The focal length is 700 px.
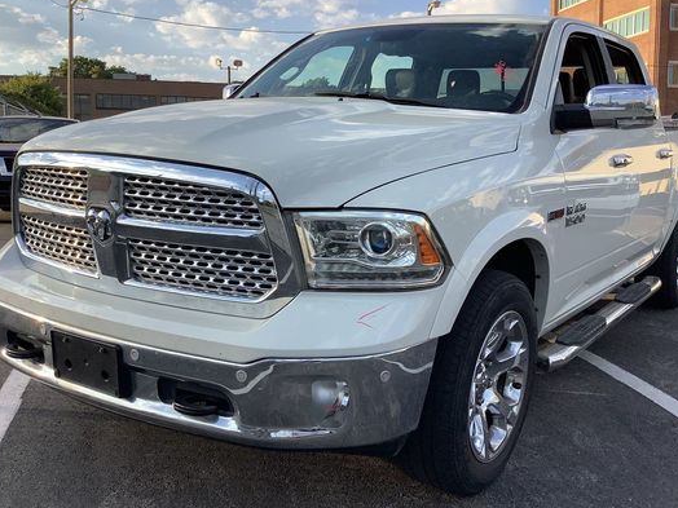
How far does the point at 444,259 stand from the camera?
2302mm

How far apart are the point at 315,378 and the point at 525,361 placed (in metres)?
1.21

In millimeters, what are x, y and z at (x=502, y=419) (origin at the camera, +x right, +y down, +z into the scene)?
(662, 670, 2852)

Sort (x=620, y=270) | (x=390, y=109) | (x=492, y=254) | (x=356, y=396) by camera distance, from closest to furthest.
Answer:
(x=356, y=396) → (x=492, y=254) → (x=390, y=109) → (x=620, y=270)

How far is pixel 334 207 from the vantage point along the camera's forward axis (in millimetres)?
2197

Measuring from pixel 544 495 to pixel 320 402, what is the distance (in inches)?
46.2

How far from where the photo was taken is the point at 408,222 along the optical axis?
2.24m

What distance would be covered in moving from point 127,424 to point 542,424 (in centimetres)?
201

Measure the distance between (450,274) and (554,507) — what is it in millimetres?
1078

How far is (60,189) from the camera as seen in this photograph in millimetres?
2675

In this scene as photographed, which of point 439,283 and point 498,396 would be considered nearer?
point 439,283

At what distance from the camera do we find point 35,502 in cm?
266

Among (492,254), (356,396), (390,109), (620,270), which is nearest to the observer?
(356,396)

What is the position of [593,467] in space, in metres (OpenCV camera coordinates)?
(1.09, 0.92, 3.03)

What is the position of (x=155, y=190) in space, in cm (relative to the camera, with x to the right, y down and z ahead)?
(-61, -21, 234)

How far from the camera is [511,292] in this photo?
2.68m

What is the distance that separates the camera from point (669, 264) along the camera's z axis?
549 cm

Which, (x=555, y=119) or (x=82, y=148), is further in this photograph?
(x=555, y=119)

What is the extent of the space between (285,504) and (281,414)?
0.67 m

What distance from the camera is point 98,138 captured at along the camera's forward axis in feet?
8.37

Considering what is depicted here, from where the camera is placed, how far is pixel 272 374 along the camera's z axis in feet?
7.01

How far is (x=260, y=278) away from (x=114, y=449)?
4.41ft

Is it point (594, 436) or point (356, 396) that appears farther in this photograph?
point (594, 436)
